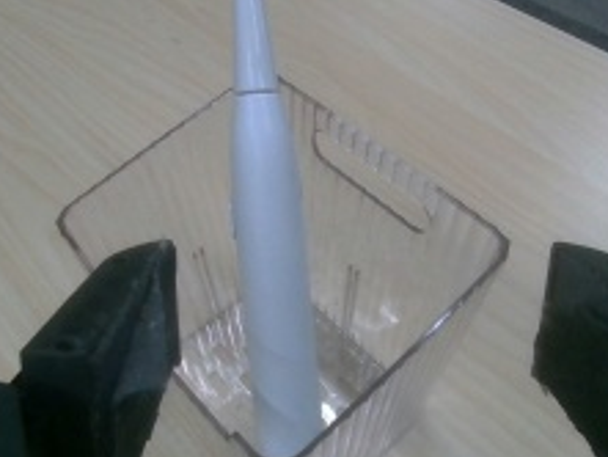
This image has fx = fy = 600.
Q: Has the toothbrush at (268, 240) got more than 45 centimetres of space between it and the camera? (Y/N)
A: N
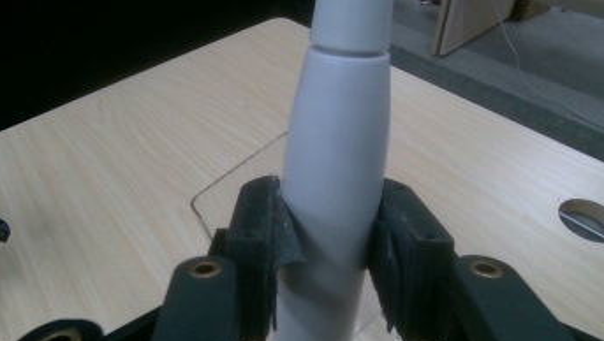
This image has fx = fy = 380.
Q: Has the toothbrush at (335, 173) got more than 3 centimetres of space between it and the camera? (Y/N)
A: Y
